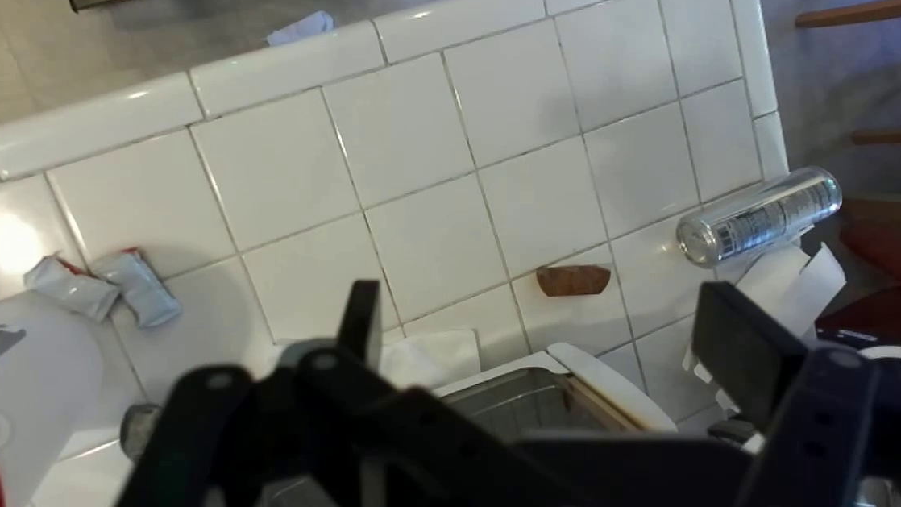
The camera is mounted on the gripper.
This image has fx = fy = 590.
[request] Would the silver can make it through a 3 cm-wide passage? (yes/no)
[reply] No
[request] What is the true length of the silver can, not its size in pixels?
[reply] 16.2 cm
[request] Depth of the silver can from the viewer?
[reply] 56.6 cm
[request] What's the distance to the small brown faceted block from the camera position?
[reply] 56.4 cm
